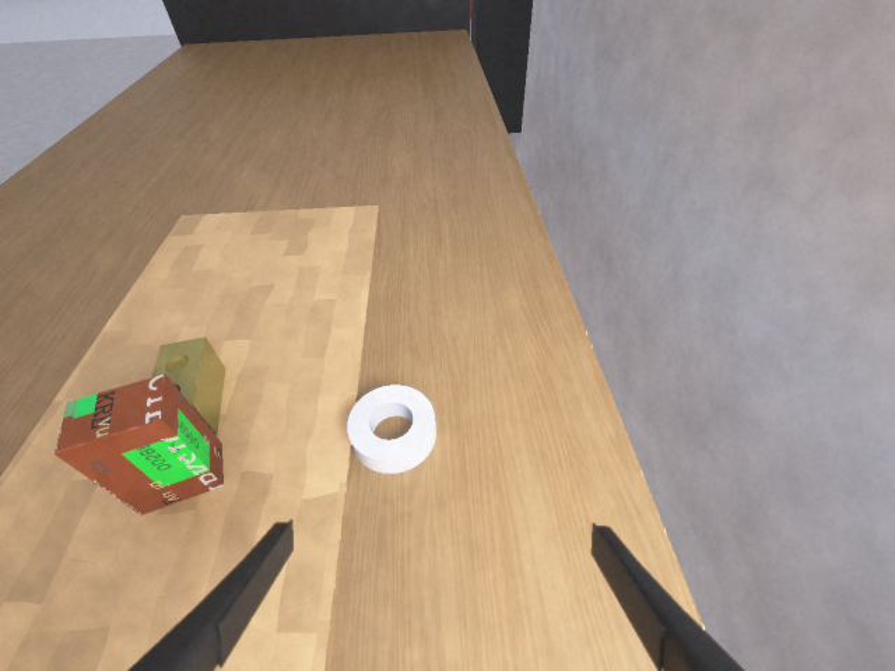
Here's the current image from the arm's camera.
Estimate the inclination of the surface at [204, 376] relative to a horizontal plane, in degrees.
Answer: 88
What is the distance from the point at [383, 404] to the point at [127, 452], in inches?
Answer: 6.1
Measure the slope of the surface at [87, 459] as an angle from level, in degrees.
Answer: 90
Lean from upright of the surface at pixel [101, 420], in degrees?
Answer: 90
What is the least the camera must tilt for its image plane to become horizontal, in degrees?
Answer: 43
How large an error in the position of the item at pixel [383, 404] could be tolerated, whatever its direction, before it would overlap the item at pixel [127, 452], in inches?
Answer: 3.6
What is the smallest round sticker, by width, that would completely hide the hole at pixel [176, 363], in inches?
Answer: 0.7
